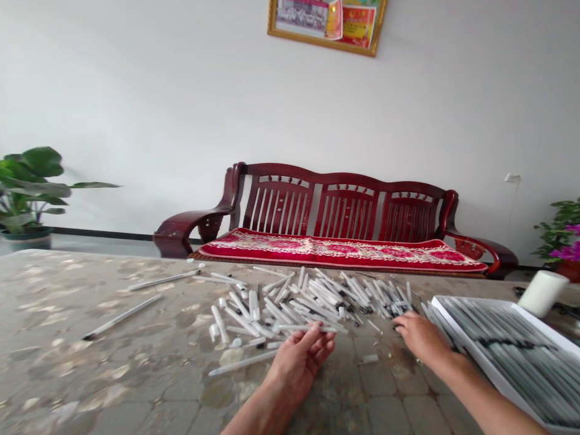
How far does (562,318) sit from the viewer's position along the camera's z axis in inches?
16.10

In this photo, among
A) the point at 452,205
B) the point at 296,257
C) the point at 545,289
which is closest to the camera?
the point at 545,289

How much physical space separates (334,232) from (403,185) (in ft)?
2.406

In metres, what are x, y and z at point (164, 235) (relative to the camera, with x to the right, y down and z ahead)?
(-0.512, 0.102, 1.003)

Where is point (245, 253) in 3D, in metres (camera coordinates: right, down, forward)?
(-0.198, 0.232, 1.034)

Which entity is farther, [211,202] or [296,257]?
[211,202]

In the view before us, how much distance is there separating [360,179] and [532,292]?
119.5 centimetres

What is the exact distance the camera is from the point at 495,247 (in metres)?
0.874

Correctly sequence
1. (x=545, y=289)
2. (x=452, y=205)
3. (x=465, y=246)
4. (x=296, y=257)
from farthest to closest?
(x=452, y=205), (x=465, y=246), (x=296, y=257), (x=545, y=289)

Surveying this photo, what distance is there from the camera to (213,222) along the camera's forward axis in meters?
1.306

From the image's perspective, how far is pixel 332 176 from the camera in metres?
1.376

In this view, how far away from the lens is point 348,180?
139.3 centimetres

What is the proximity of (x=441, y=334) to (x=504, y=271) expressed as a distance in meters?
1.083

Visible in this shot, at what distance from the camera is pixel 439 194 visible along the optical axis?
52.61 inches

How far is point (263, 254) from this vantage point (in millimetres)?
1017

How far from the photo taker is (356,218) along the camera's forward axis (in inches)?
54.99

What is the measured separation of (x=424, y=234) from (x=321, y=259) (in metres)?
1.005

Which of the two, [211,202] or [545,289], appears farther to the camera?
[211,202]

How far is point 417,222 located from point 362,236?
0.480 meters

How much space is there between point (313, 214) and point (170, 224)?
80.3 cm

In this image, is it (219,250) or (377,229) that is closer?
(219,250)

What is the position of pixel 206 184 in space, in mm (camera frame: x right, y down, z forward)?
(-588, -330, 1644)

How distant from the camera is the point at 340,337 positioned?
39.3 cm
